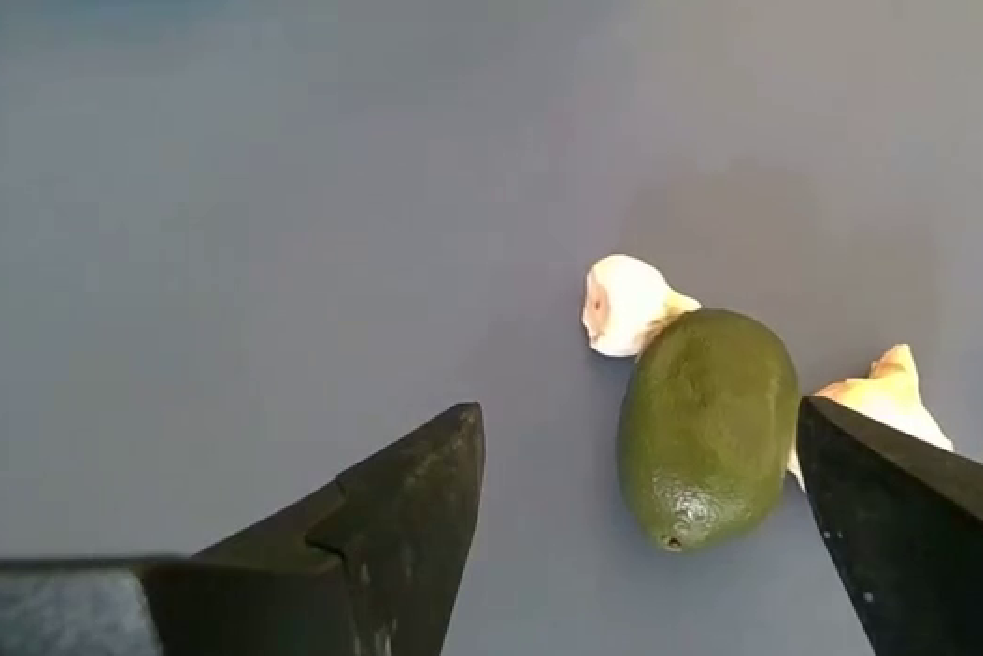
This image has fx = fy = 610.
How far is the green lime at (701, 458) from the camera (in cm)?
16.8
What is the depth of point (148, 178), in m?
0.257
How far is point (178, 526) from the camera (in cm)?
19.3
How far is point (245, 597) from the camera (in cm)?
4.3
